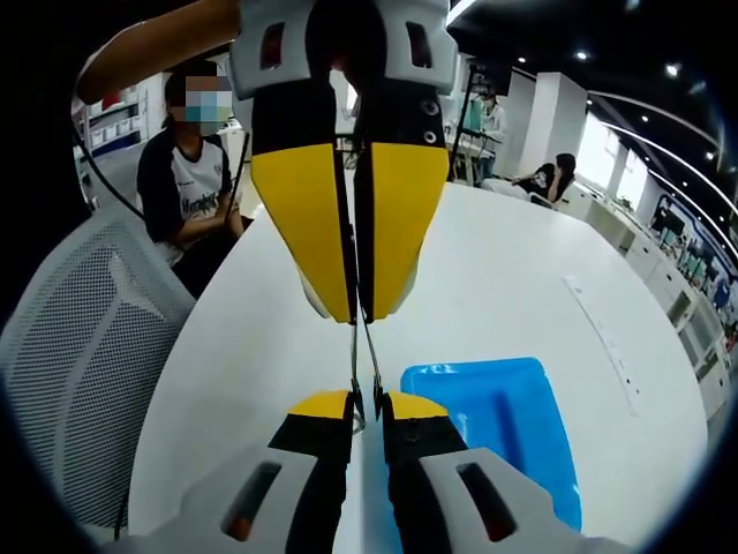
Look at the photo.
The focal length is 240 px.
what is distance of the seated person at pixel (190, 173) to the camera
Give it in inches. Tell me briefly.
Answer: It's roughly 21.3 inches from the lens.
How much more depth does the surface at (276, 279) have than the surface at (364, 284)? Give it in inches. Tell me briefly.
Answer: 8.5 inches more distance.
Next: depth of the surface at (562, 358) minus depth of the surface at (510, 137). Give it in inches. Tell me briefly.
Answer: My estimate is -120.8 inches.
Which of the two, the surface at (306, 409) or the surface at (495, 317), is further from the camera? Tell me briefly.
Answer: Farther: the surface at (495, 317)
